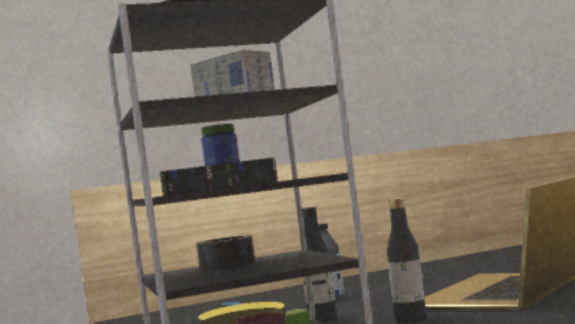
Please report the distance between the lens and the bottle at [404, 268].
About 1.4 meters.
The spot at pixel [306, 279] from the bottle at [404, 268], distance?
About 0.2 meters.
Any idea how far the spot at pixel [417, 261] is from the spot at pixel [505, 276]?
About 0.4 meters.
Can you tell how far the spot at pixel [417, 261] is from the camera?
About 1.4 meters.
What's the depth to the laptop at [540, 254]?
About 1.4 meters.
